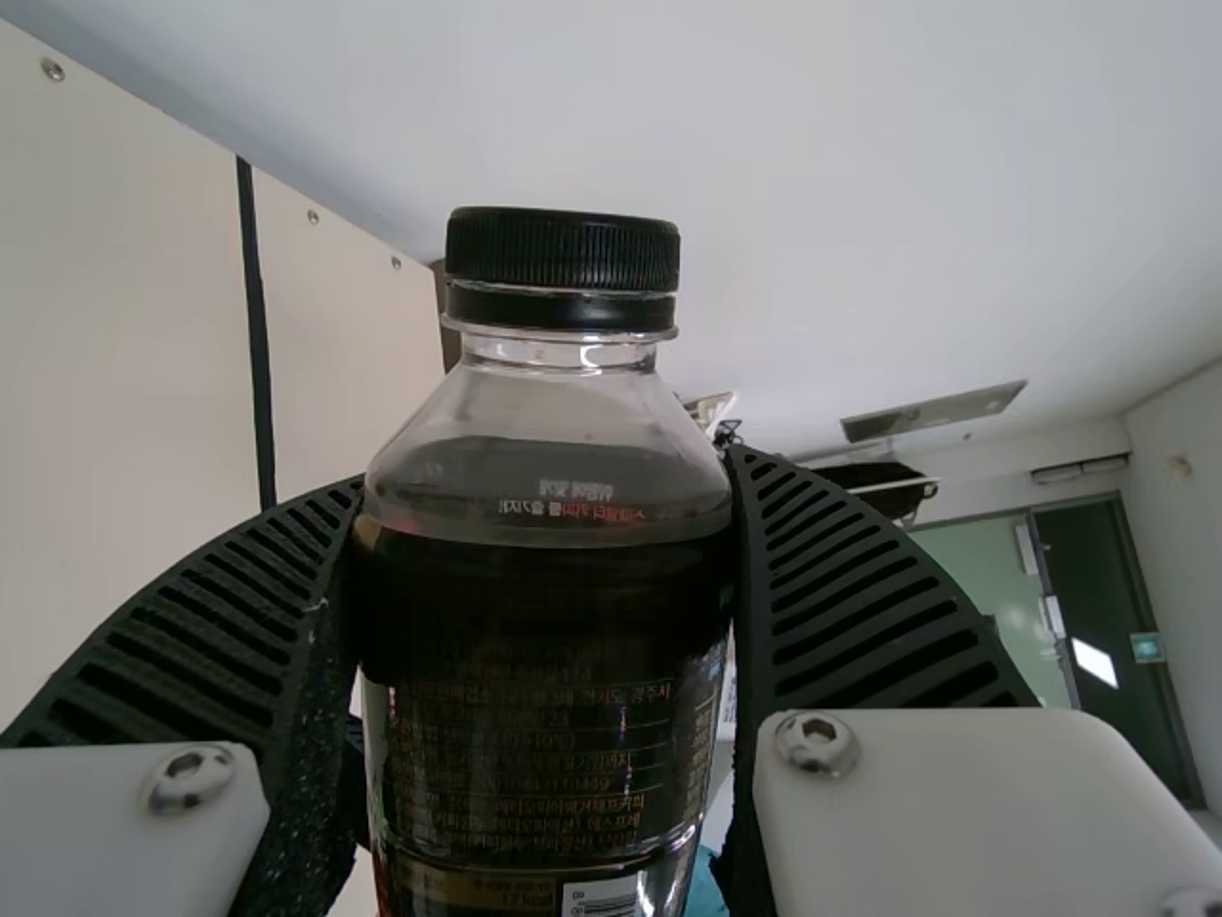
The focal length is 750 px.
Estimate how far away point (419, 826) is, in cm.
10.7
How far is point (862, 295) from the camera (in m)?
1.181
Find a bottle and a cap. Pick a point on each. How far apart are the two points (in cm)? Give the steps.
Bottle: pixel (541, 568), depth ≈ 9.4 cm
Cap: pixel (531, 268), depth ≈ 10.3 cm
Offset across the image ≈ 4.0 cm
Depth offset = 10.3 - 9.4 = 0.9 cm
Distance = √(offset across the image² + depth offset²) = √(4.0² + 0.9²) = 4.1 cm
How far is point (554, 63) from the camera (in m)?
0.666
